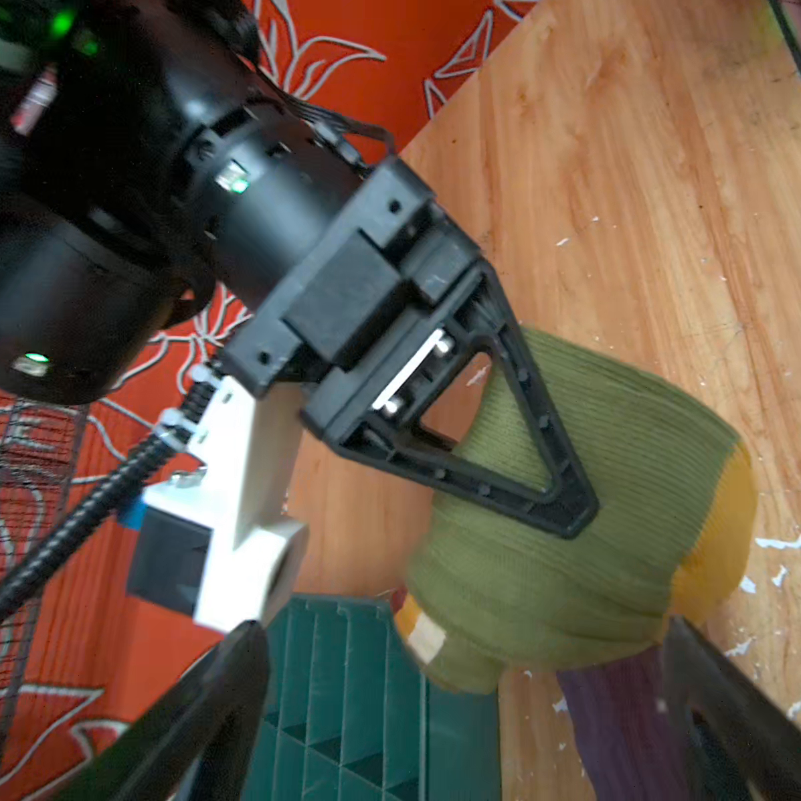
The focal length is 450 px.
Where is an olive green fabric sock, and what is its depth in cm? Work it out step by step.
Position in the image: (518, 598)
Endpoints: (518, 667), (671, 385)
Span in the image = √((671 − 518)² + (667 − 385)²) = 321 px
Real span ≈ 9.1 cm
Distance = focal length × real span ÷ span in the image = 450 × 9.1 ÷ 321 = 12.8 cm
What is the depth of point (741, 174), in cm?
29.3
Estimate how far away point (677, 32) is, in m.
0.35
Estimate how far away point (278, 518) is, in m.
0.16
